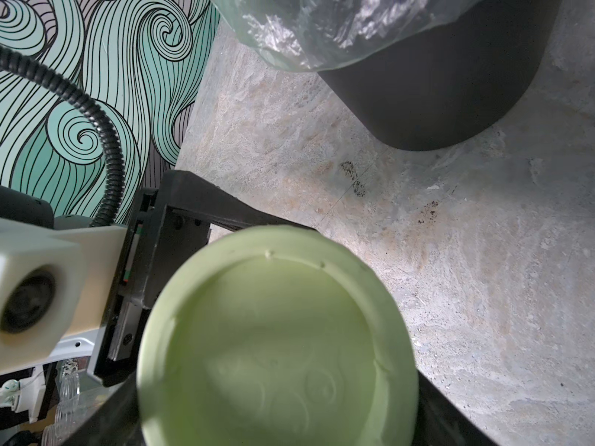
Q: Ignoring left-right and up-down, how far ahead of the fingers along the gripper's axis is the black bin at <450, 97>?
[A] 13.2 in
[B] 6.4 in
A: B
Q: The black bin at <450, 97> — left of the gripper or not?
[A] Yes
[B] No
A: B
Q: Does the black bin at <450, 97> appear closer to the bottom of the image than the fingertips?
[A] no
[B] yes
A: A
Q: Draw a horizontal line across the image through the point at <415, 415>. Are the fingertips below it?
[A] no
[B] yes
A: A
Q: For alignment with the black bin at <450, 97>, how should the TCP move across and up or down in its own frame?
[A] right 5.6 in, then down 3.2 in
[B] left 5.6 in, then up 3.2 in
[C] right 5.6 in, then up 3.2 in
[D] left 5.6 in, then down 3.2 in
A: C
